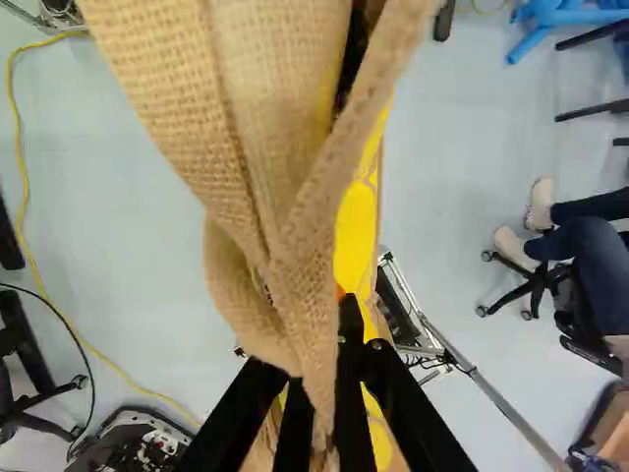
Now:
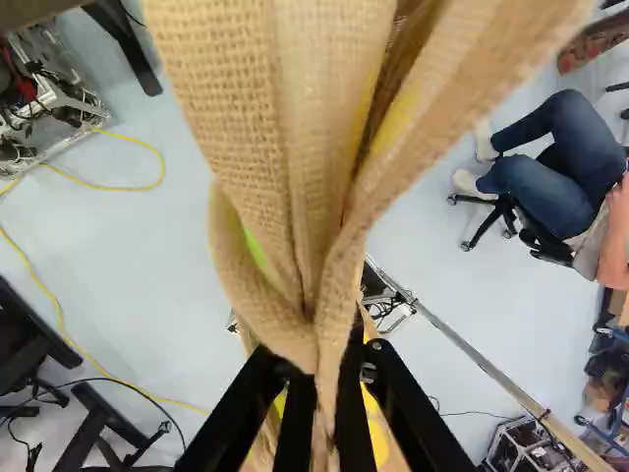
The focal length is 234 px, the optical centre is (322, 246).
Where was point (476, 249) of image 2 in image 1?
[492, 318]
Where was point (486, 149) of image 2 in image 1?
[540, 217]
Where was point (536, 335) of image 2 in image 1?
[513, 437]
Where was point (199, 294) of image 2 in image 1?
[183, 246]
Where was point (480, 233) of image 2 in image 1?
[502, 302]
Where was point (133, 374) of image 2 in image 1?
[71, 305]
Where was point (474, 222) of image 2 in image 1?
[499, 289]
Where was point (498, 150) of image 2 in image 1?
[554, 222]
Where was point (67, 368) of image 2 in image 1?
[4, 266]
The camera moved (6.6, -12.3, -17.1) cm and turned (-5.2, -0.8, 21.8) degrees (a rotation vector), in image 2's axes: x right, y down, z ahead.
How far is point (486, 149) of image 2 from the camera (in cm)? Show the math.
Match in image 1: (540, 217)
Lens distortion: small
Without the rotation = (540, 217) rotated by (5.2, 0.8, -21.8) degrees = (521, 111)
Parallax in y = 111 - 149 = -38 px
Pixels from centre = 111 - 246 = -135 px
Depth = (focal length * move down - pixels from centre * move ahead) / parallax = (234 * (-12.3) - (-135) * (-17.1)) / (-38) = (-2878.2 - 2308.5) / (-38) = -5186.7 / (-38) = 136.5 cm
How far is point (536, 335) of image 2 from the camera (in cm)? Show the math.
Match in image 1: (513, 437)
Lens distortion: too large to triangulate
Depth: about 202.1 cm
